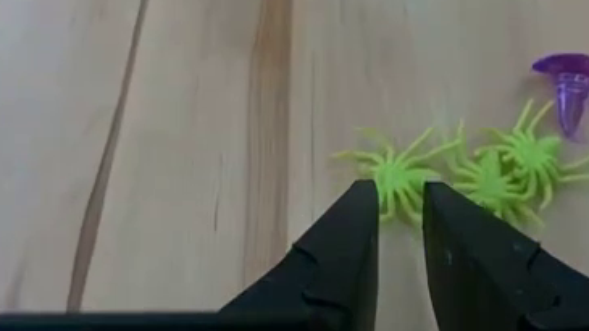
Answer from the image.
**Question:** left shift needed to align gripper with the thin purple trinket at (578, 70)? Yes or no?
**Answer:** No

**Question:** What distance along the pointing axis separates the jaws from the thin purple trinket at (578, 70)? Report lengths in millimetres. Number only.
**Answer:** 47

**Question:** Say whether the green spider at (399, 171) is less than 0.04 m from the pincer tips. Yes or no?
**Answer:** Yes

